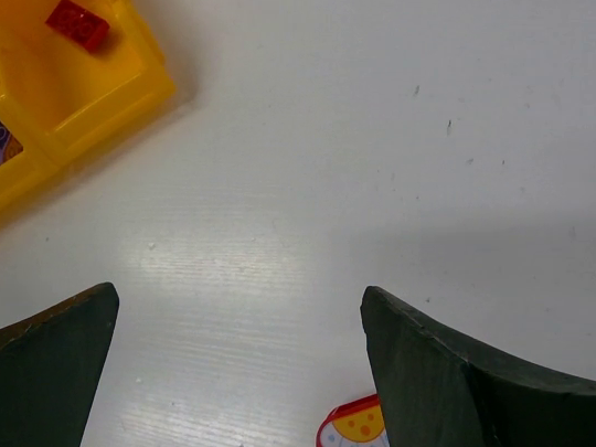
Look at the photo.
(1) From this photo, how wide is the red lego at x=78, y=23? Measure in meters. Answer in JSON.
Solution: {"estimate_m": 0.030}
